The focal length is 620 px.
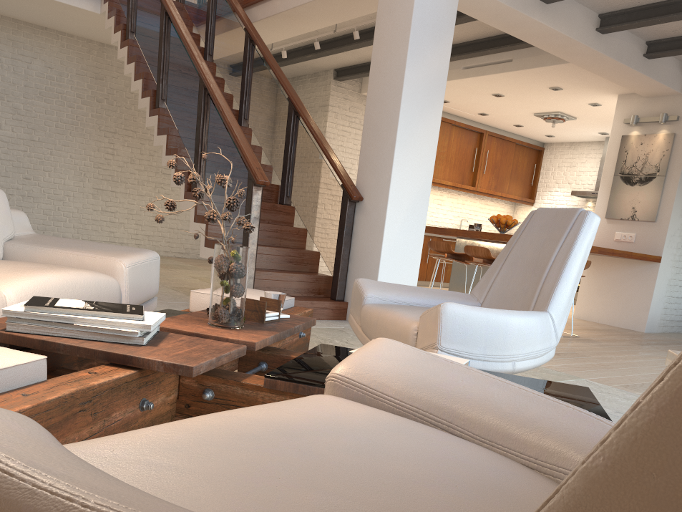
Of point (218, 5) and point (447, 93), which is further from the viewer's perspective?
point (447, 93)

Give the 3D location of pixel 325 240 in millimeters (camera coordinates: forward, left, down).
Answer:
(5649, 139, -132)

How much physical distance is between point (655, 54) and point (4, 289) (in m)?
6.67

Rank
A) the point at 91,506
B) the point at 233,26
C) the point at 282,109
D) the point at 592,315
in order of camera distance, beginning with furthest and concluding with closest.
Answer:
the point at 592,315 > the point at 233,26 > the point at 282,109 > the point at 91,506

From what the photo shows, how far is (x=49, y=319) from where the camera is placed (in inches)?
66.4

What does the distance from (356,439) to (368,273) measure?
168 inches

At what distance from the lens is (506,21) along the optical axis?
6015mm

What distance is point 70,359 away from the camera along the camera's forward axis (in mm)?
2016

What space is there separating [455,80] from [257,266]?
14.7ft

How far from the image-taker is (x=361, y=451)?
2.98 feet

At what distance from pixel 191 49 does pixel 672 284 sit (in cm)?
609

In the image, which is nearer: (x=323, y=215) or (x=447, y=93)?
(x=323, y=215)

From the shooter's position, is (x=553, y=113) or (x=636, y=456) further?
(x=553, y=113)

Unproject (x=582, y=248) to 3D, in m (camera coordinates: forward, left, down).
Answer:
(2.91, -1.11, -0.03)

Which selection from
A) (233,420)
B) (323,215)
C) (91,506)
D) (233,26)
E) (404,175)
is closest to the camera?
(91,506)

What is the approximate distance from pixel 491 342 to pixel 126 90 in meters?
8.44

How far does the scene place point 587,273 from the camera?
26.9 ft

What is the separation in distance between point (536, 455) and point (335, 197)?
469 centimetres

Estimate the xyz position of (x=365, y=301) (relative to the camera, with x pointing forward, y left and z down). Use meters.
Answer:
(3.18, -0.12, 0.23)

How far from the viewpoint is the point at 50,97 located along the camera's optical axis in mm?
9008

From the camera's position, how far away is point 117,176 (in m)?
9.60

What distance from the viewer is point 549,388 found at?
6.46 ft

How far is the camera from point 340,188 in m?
5.52
